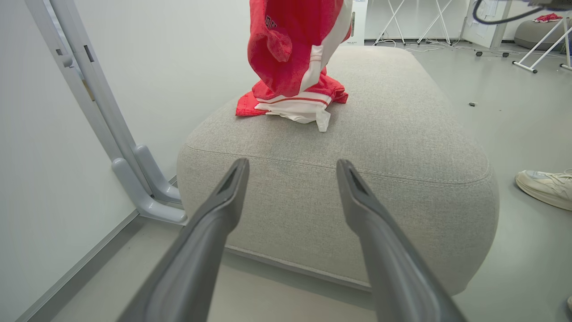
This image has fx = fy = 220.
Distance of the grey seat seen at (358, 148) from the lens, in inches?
12.6 inches
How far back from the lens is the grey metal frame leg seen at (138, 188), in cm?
58.3 centimetres
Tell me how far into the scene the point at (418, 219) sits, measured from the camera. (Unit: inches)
11.0 inches
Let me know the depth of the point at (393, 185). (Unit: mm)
287 millimetres
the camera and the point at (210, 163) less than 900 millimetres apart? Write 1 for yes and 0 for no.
1
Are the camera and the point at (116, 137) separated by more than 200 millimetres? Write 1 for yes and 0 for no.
1
